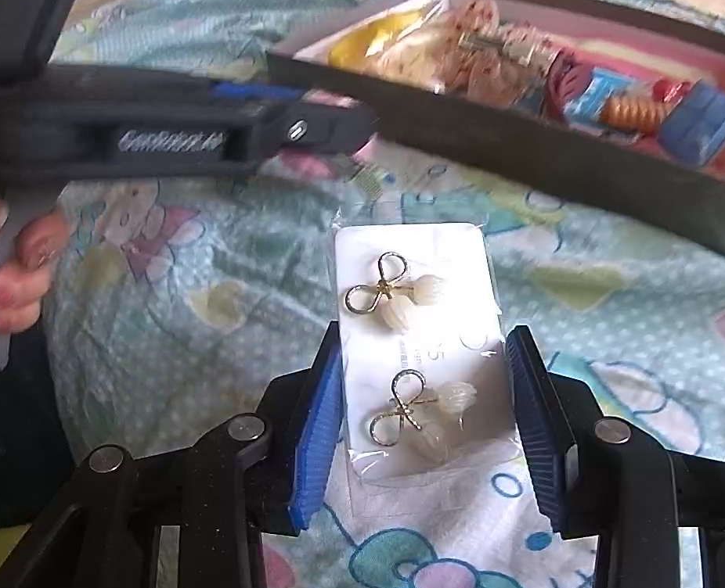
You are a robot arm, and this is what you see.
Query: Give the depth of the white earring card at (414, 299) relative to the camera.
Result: 11.4 centimeters.
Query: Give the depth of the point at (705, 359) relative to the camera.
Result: 14.3 centimeters.
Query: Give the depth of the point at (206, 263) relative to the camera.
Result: 21.7 centimeters.
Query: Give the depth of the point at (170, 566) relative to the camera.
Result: 12.3 centimeters.
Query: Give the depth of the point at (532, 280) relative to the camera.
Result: 17.6 centimeters.
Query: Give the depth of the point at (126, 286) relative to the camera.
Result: 22.0 centimeters.
